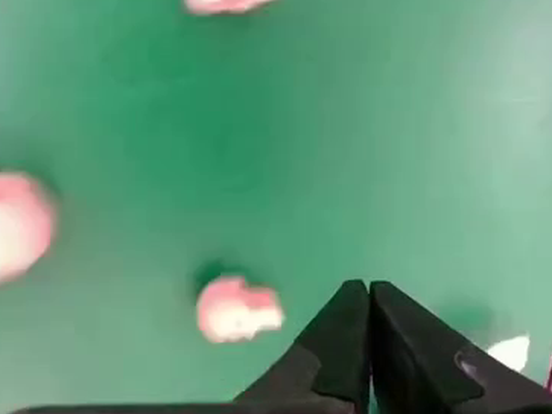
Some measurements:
So how far away from us is the spot at (157, 169) in this picture? -> Looks like 12.5 cm.
Between the spot at (227, 299) and the spot at (344, 315), which is at greater depth? -> The spot at (227, 299) is further.
Which one is closer up, the spot at (139, 121) or the spot at (461, 50)? -> That would be the spot at (139, 121).
How far into the scene is the spot at (152, 309), counting from the camera? -> I'd estimate 13.2 cm.
